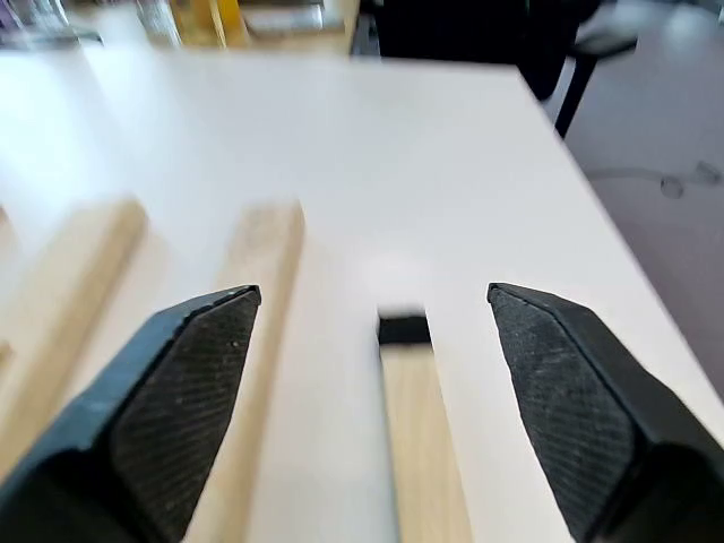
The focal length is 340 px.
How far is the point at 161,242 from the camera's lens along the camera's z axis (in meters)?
0.213

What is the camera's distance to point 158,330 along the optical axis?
65mm

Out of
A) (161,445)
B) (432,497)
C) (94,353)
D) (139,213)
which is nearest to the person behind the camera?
(161,445)

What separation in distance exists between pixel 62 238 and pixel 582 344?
0.244 m

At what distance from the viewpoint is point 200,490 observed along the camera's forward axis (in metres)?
0.068

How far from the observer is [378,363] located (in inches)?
6.57

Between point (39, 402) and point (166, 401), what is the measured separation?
0.447 feet

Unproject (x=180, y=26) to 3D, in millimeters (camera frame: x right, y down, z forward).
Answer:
(-269, -360, 484)

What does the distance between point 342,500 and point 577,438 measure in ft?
0.331

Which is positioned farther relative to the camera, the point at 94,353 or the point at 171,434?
the point at 94,353

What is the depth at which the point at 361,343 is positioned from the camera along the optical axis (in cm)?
17.4

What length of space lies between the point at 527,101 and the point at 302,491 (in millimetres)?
412

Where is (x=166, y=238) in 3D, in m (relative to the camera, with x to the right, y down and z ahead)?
(-0.127, -0.027, 0.215)

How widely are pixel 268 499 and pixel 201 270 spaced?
128mm

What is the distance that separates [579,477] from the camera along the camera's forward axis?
61 millimetres

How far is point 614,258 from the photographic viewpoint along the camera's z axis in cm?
22.4

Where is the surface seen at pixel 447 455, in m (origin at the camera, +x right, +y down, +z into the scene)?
(0.029, 0.066, 0.131)

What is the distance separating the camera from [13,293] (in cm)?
18.6

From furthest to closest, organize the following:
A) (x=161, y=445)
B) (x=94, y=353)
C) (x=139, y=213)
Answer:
(x=139, y=213) → (x=94, y=353) → (x=161, y=445)

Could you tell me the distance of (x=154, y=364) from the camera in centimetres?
5.7

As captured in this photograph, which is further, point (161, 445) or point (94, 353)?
point (94, 353)

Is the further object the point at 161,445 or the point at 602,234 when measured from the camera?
the point at 602,234

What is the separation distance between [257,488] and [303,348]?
0.200 ft
